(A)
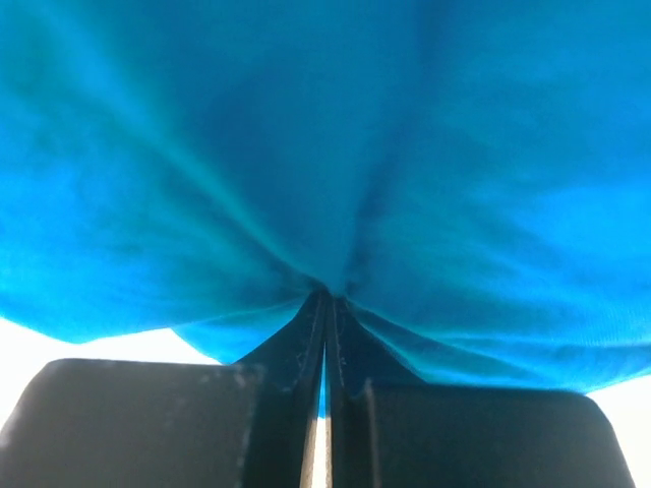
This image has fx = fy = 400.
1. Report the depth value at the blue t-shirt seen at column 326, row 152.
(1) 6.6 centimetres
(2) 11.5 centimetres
(2)
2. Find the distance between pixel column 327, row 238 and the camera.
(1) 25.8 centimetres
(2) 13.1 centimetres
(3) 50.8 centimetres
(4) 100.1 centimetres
(2)
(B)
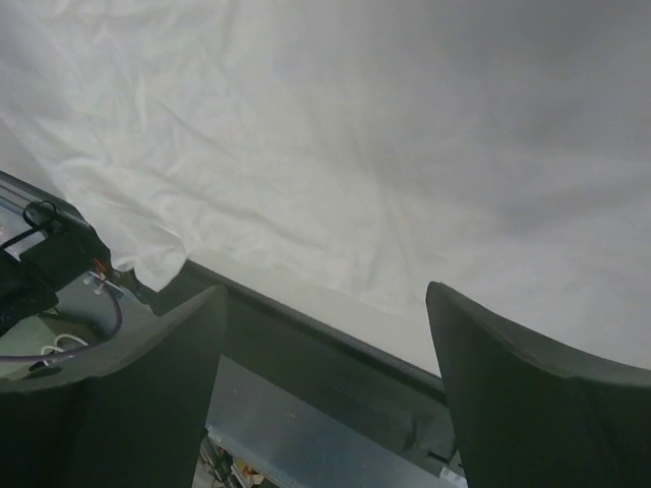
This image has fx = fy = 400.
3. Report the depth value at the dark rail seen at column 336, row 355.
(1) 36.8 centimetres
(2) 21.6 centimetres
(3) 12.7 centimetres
(1)
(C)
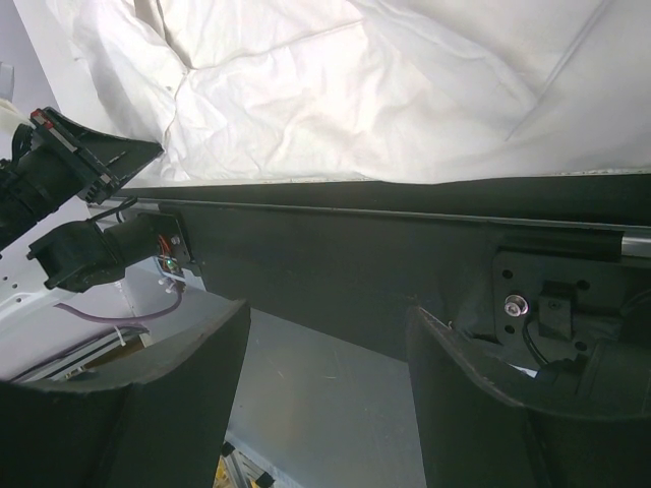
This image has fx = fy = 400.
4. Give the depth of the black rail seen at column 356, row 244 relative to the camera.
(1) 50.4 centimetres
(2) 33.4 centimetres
(2)
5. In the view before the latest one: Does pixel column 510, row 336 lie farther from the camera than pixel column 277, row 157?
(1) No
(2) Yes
(1)
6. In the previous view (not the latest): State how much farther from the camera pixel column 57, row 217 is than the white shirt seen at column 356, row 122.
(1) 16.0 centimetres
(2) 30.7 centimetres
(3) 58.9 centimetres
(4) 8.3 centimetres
(2)
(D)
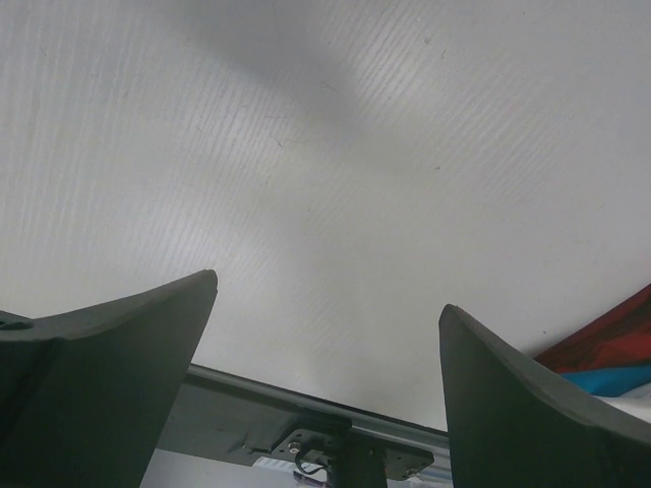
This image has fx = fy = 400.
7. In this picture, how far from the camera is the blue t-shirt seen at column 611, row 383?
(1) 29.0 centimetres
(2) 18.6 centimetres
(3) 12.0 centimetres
(1)
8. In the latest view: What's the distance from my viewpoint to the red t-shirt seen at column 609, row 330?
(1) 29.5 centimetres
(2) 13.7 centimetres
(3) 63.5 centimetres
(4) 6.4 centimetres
(1)
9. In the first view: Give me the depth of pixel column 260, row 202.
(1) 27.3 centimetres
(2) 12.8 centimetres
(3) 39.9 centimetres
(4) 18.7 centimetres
(2)
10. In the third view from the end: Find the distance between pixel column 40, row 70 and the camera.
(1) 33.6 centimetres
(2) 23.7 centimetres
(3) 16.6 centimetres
(1)
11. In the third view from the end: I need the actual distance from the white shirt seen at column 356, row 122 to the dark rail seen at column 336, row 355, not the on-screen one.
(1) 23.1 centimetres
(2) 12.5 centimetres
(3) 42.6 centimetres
(1)
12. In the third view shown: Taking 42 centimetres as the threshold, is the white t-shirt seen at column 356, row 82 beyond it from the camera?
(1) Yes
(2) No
(2)
